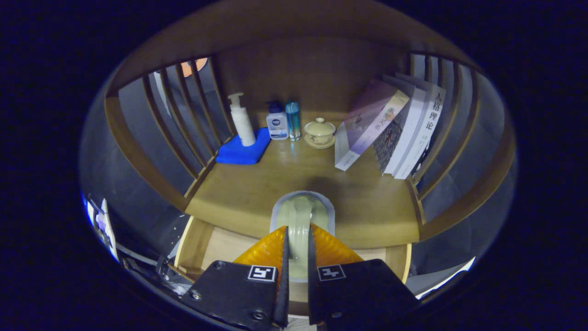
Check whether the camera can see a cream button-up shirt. Nope.
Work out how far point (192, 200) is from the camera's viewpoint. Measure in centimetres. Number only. 29.4
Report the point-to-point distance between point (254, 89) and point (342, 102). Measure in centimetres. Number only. 25.2
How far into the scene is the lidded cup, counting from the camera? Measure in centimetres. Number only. 36.1
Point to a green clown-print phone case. Can't see any green clown-print phone case.
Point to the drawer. (220, 243)
